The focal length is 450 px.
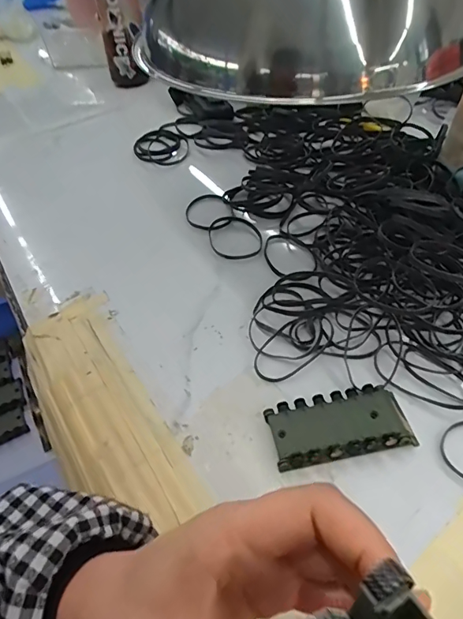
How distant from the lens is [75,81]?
0.899 m

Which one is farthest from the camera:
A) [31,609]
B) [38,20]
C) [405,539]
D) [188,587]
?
[38,20]

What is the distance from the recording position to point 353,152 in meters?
0.554

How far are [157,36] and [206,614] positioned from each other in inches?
14.68

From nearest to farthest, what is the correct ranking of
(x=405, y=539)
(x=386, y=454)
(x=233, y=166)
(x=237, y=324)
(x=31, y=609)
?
(x=31, y=609) < (x=405, y=539) < (x=386, y=454) < (x=237, y=324) < (x=233, y=166)

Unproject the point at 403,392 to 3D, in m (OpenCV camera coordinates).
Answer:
(0.128, 0.061, 0.342)

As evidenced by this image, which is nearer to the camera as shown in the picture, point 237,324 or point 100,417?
point 100,417

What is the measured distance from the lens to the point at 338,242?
444 mm

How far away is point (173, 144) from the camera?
0.615 m

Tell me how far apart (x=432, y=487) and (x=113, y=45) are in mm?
765

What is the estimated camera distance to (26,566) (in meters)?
0.189

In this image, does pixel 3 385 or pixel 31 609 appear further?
pixel 3 385

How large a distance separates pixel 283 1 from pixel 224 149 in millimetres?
283

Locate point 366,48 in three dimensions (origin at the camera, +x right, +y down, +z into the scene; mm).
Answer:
(98, -190, 320)

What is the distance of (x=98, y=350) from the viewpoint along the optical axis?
38.2 centimetres

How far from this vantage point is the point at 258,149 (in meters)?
0.591

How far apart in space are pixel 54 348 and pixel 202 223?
20.5 cm

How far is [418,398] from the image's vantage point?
0.338 m

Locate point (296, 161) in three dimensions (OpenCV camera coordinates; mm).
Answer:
(79, -182, 545)

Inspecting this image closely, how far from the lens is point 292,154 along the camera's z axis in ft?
1.818

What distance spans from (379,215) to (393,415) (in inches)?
8.73

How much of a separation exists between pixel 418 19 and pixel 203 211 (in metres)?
0.269

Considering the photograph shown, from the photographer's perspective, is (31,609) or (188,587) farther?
(31,609)
